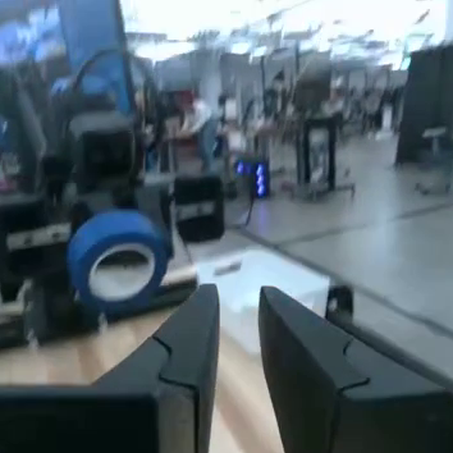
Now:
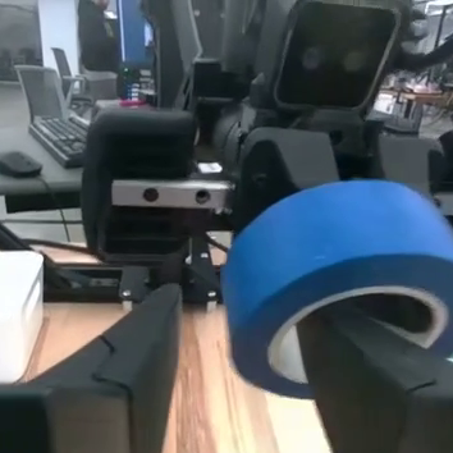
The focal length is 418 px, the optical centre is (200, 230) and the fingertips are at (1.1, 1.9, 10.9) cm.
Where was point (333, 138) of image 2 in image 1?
[114, 193]
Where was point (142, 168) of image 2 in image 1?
[21, 226]
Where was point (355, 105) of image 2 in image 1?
[126, 173]
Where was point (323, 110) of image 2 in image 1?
[109, 179]
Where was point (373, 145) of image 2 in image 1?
[134, 192]
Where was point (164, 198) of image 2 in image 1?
[35, 241]
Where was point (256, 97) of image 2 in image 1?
[75, 178]
